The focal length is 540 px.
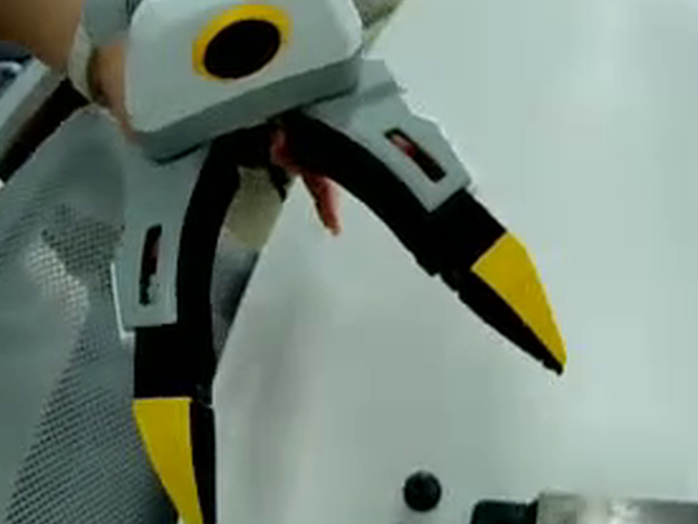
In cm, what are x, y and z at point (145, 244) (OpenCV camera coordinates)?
(-7.0, -0.8, 17.4)

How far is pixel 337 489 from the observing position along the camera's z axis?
0.826 ft

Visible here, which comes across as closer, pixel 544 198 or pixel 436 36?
pixel 544 198

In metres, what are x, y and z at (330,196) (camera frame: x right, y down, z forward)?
(-0.010, -0.032, 0.263)

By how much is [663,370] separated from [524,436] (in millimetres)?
83

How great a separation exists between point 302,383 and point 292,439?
0.105ft

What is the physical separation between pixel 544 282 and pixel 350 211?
0.14 metres

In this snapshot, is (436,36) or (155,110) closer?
(155,110)

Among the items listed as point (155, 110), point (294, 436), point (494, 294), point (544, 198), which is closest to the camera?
point (155, 110)

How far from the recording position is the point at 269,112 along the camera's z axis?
0.18 m

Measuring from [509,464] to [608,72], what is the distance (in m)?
0.34

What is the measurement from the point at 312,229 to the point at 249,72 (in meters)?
0.21

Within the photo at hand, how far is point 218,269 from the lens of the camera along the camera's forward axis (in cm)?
35.3

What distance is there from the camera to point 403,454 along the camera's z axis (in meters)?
0.25

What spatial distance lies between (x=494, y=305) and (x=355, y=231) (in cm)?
18.4

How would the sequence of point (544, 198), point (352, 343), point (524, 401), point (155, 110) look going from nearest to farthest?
1. point (155, 110)
2. point (524, 401)
3. point (352, 343)
4. point (544, 198)

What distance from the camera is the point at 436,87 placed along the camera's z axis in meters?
0.43

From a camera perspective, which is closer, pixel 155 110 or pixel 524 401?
pixel 155 110

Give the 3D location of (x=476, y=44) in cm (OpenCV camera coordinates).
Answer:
(10.3, -20.6, 46.8)

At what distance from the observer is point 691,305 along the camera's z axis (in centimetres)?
25.5

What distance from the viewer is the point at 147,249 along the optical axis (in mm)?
175

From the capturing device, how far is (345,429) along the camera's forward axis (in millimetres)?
270

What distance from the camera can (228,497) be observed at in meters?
0.27
